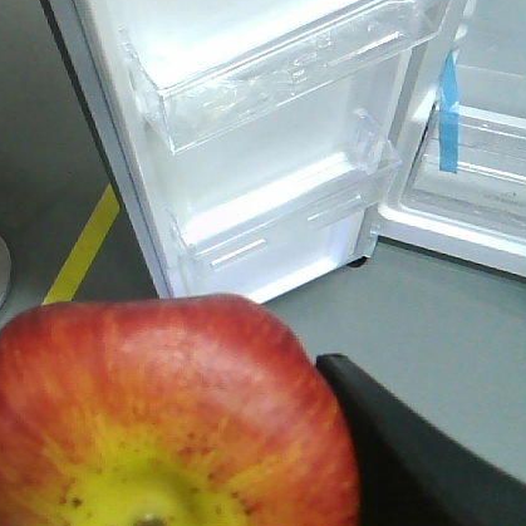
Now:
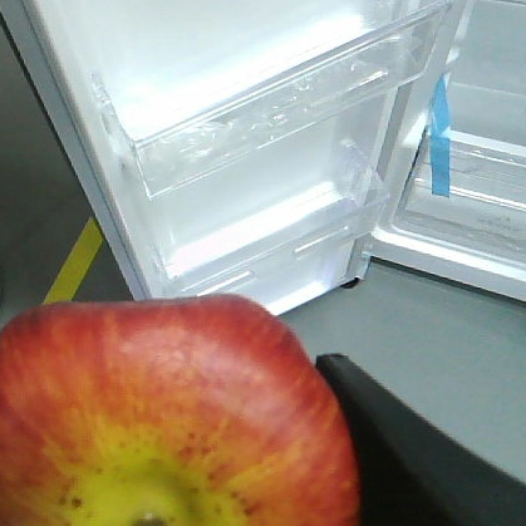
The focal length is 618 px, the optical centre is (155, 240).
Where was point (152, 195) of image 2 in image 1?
[176, 149]
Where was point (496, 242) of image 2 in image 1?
[502, 219]
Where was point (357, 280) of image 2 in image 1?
[364, 259]
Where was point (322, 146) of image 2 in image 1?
[335, 115]
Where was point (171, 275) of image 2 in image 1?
[187, 243]
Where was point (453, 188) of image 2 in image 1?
[461, 164]
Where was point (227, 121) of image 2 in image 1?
[249, 77]
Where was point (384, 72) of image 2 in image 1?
[400, 32]
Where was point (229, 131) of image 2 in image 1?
[250, 87]
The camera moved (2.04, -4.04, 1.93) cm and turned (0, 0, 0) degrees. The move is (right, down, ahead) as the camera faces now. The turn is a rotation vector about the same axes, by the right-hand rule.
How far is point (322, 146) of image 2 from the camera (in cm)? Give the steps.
Same point in image 1: (335, 115)
Lens distortion: small
With the camera's turn undone = (335, 115) rotated by (0, 0, 0) degrees = (335, 115)
Shift in y = 115 - 146 = -31 px
Pixels from centre = 115 - 240 = -125 px
Depth = (focal length * move down - pixels from centre * move ahead) / shift = (618 * (-4.04) - (-125) * 1.93) / (-31) = (-2496.72 - (-241.25)) / (-31) = -2255.47 / (-31) = 72.8 cm
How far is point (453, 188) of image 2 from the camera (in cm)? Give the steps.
Same point in image 1: (461, 164)
Lens distortion: small
With the camera's turn undone = (461, 164) rotated by (0, 0, 0) degrees = (461, 164)
Shift in y = 164 - 188 = -24 px
Pixels from centre = 164 - 240 = -76 px
Depth = (focal length * move down - pixels from centre * move ahead) / shift = (618 * (-4.04) - (-76) * 1.93) / (-24) = (-2496.72 - (-146.68)) / (-24) = -2350.04 / (-24) = 97.9 cm
